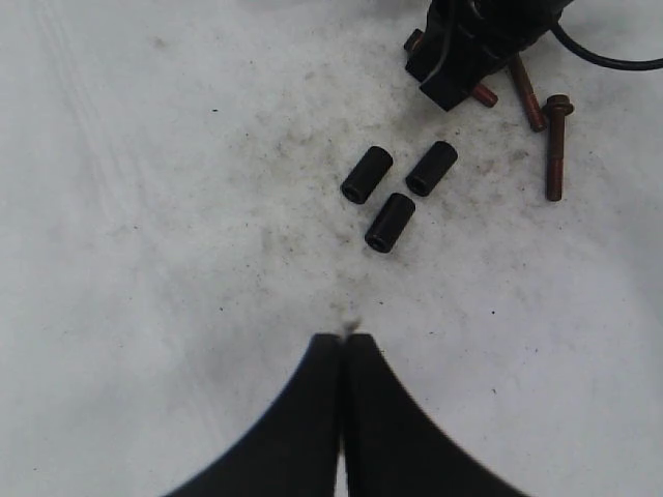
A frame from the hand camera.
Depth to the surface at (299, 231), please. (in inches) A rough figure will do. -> Close to 12 in.
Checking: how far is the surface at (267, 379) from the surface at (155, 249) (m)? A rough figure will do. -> My estimate is 0.09 m.
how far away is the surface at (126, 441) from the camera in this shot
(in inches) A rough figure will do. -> Close to 10 in.
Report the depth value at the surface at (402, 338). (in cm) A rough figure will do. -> It's roughly 30 cm from the lens.
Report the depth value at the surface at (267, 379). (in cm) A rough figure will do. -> Maybe 27 cm.
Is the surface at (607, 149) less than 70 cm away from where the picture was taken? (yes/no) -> Yes
